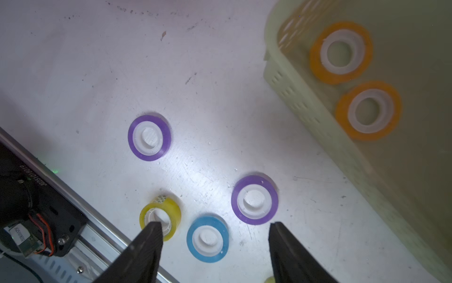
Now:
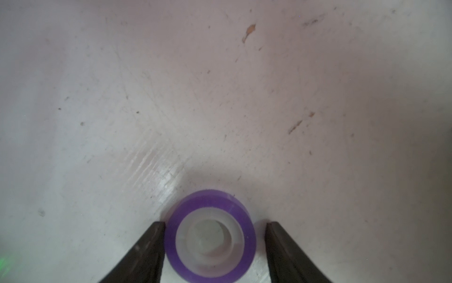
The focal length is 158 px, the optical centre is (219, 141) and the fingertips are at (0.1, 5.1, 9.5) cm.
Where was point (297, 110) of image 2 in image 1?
[188, 72]
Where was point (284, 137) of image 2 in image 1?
[183, 86]
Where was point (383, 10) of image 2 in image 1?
[224, 17]
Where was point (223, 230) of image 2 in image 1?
[158, 133]
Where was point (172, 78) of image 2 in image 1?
[131, 61]
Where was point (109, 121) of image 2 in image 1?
[104, 84]
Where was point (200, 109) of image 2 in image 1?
[144, 75]
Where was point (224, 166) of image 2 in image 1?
[157, 102]
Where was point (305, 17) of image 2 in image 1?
[188, 25]
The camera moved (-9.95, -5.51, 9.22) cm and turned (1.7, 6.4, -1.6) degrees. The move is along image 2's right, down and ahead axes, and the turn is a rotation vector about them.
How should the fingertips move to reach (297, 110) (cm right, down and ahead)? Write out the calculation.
Same point in image 1: (188, 72)
Lens distortion: small
Without the rotation = (188, 72) rotated by (-1.7, -6.4, 1.6) degrees = (172, 75)
Disparity in x = 172 - 297 = -125 px
Pixels from centre = 172 - 219 = -47 px
Depth = (focal length * move right - pixels from centre * move ahead) / disparity = (158 * (-9.95) - (-47) * 9.22) / (-125) = (-1572.1 - (-433.34)) / (-125) = -1138.76 / (-125) = 9.1 cm
Right of the camera ≈ 4.5 cm
Down from the camera ≈ -1.6 cm
From the fingertips = (right, down, depth) - fingertips = (4.5, -1.6, 9.1) - (0.1, 5.1, 9.5) = (4.4, -6.7, -0.4) cm
Between the fingers? no
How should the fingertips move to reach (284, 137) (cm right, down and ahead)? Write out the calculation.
Same point in image 1: (183, 86)
Lens distortion: small
Without the rotation = (183, 86) rotated by (-1.7, -6.4, 1.6) degrees = (166, 88)
Disparity in x = 166 - 284 = -118 px
Pixels from centre = 166 - 219 = -53 px
Depth = (focal length * move right - pixels from centre * move ahead) / disparity = (158 * (-9.95) - (-53) * 9.22) / (-118) = (-1572.1 - (-488.66)) / (-118) = -1083.44 / (-118) = 9.2 cm
Right of the camera = (x - centre x) * depth / focal length = (284 - 219) * 9.2 / 158 = 3.8 cm
Down from the camera = (y - centre y) * depth / focal length = (137 - 141) * 9.2 / 158 = -0.2 cm
From the fingertips = (right, down, depth) - fingertips = (3.8, -0.2, 9.2) - (0.1, 5.1, 9.5) = (3.7, -5.3, -0.3) cm
Between the fingers? no
